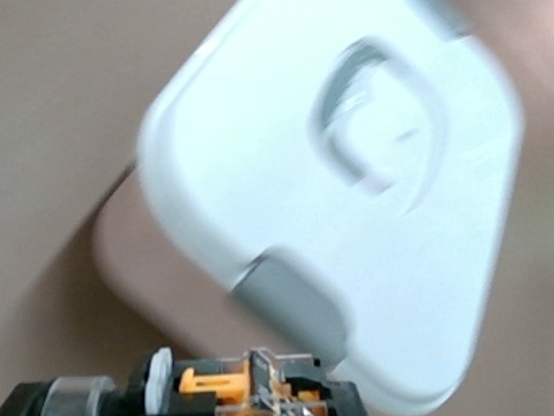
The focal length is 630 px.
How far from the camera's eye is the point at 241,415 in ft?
0.431

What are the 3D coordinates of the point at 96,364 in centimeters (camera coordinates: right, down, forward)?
(-11.7, 10.1, 40.6)

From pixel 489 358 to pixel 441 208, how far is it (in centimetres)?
28.3

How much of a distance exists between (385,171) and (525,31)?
28.68 inches

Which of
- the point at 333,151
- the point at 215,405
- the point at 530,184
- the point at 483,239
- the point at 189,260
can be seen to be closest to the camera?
the point at 215,405

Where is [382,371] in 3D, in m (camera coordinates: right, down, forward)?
(0.055, 0.085, 0.341)

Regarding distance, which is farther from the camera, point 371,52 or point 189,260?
point 371,52

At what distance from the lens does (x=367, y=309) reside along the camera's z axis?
35.1cm

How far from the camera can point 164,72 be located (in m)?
0.531

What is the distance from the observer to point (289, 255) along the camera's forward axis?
333 mm

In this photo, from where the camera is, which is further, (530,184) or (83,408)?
(530,184)

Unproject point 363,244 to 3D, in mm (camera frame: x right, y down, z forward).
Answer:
(49, 20, 369)

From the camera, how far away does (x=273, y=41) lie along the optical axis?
1.274 ft

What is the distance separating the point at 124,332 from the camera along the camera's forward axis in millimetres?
425

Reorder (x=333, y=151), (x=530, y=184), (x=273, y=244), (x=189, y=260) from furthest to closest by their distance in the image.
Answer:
(x=530, y=184) → (x=333, y=151) → (x=273, y=244) → (x=189, y=260)

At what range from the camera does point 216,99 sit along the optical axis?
0.344m

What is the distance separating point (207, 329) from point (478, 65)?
0.322 m

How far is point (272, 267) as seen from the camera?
12.68 inches

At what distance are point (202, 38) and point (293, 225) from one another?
11.57 inches

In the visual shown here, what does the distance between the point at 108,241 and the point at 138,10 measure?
257 millimetres

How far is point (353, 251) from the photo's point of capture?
0.362 metres

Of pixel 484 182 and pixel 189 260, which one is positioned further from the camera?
pixel 484 182

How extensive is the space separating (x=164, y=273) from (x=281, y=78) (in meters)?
0.140
